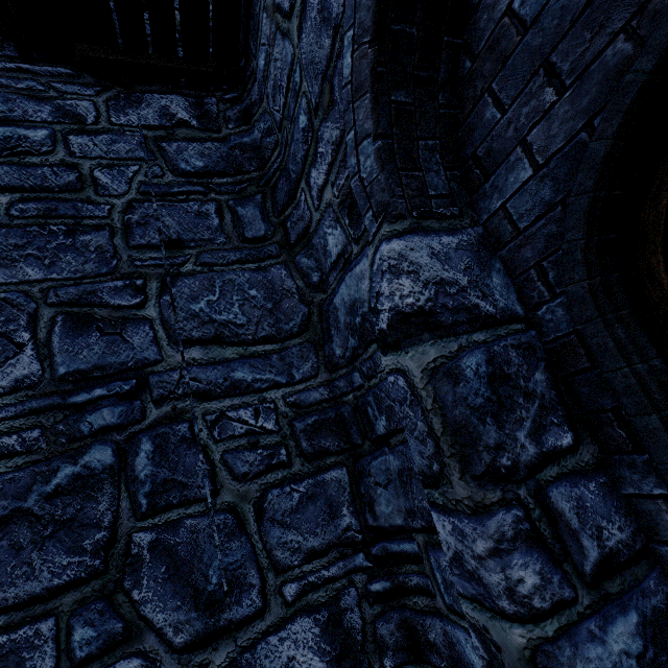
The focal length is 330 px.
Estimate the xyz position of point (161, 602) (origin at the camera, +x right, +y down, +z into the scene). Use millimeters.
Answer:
(-1086, 1690, 2100)

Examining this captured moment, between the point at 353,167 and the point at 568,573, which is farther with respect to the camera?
the point at 353,167

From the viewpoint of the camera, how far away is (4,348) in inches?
92.7

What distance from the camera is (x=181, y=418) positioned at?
2531 millimetres

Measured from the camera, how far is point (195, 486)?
2391 millimetres

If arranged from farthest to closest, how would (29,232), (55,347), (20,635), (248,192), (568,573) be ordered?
(248,192)
(29,232)
(55,347)
(20,635)
(568,573)

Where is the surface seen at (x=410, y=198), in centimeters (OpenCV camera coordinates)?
(42, -74, 183)

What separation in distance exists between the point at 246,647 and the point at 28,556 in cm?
144

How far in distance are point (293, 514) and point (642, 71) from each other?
9.70 ft

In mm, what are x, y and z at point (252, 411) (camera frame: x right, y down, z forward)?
(-664, 630, 2707)

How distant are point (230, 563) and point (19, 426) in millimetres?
1677

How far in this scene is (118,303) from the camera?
2.71 m

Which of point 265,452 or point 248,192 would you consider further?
point 248,192

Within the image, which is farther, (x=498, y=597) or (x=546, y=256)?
(x=546, y=256)

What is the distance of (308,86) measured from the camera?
2.54 m

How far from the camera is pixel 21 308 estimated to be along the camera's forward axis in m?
2.48

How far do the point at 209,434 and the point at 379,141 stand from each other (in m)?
2.29

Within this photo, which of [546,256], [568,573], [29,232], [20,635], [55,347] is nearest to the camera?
[568,573]

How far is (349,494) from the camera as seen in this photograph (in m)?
2.63

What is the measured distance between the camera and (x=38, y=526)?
2.06m

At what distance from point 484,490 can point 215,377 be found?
2.10m

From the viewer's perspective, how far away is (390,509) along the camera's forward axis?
96.7 inches

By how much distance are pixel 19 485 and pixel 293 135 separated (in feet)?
10.8
